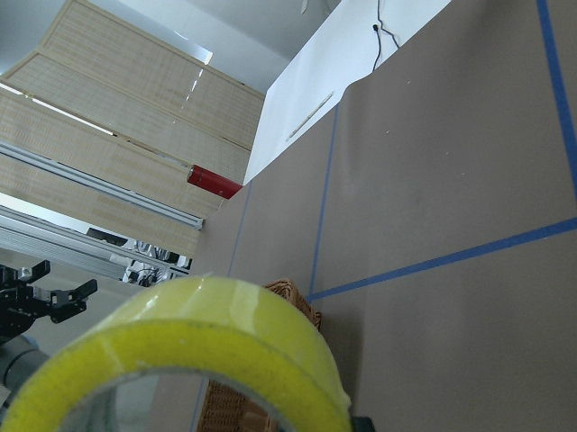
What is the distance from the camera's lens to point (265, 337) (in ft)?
0.340

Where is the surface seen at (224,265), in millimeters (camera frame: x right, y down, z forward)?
(-171, 136, 1099)

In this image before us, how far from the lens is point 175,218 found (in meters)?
1.451

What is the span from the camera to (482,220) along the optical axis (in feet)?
1.348

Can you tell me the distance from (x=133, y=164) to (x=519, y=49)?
1.678m

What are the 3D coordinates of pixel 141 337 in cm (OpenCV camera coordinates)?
(-3.5, 2.9, 9.9)

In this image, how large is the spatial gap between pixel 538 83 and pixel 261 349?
0.434 m

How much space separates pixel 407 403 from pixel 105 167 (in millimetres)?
1691

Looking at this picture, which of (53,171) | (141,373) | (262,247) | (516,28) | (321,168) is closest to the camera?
(141,373)

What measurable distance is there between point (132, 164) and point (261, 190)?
3.304 feet

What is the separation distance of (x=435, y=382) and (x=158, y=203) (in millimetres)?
1218

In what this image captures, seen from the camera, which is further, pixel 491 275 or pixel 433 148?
pixel 433 148

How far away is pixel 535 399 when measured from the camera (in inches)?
12.08

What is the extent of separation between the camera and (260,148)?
62.01 inches

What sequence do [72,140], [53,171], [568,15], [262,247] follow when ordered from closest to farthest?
1. [568,15]
2. [262,247]
3. [53,171]
4. [72,140]

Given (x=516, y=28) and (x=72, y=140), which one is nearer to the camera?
(x=516, y=28)

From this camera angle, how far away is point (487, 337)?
0.360 meters

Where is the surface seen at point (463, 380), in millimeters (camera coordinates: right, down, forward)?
(154, 146, 365)

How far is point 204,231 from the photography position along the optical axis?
1.443 metres

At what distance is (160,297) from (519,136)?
1.334 feet

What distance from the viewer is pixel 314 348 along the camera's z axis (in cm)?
11.6

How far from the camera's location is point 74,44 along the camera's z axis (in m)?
1.960
